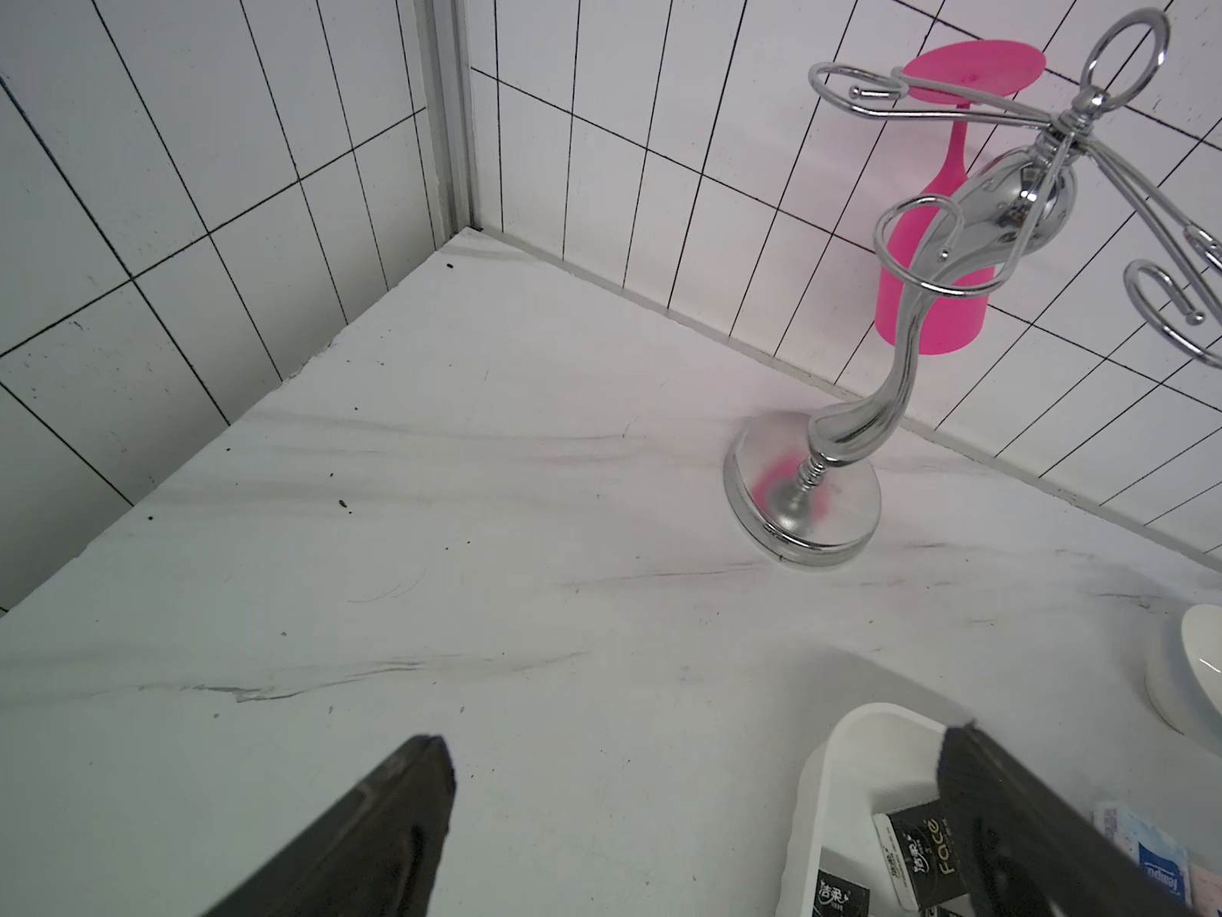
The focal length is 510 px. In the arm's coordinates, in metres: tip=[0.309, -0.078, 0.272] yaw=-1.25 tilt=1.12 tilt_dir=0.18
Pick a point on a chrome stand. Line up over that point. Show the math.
Chrome stand: pixel (800, 479)
Where the gripper would land: (554, 827)
Error right in the image ≈ 0.176 m
Error up in the image ≈ 0.238 m
Image right, in the arm's axes = (cos(yaw), sin(yaw)) = (cos(-1.25), sin(-1.25)) = (0.315, -0.949)
Image up, in the arm's axes = (-sin(yaw), cos(yaw)) = (0.949, 0.315)
Move = error right · image right + error up · image up = 0.176 · (0.315, -0.949) + 0.238 · (0.949, 0.315) = (0.281, -0.092) m
Target = tip + move = (0.309, -0.078) + (0.281, -0.092) = (0.590, -0.170) m
Length of the move = √(0.281² + (-0.092)²) = 0.296 m
Lined up before moving (within 0.02 m)? 0.296 ≥ 0.02, so no
